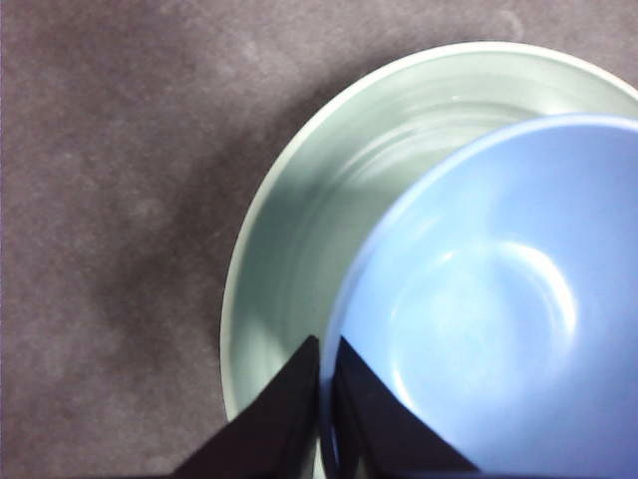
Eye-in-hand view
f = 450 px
estimated 3D distance, the plate near 319,210 to the bowl near 498,319 - 7.4 cm
the plate near 319,210 distance from viewpoint - 15.9 cm
camera-to-bowl near 498,319 distance - 16.1 cm
the spot at pixel 510,164 depth estimate - 12.6 cm
the spot at pixel 527,40 depth from viewpoint - 19.4 cm
the spot at pixel 285,322 z distance from camera - 15.3 cm
the spot at pixel 475,257 depth value - 15.7 cm
dist the spot at pixel 24,112 to the spot at pixel 527,40 - 19.7 cm
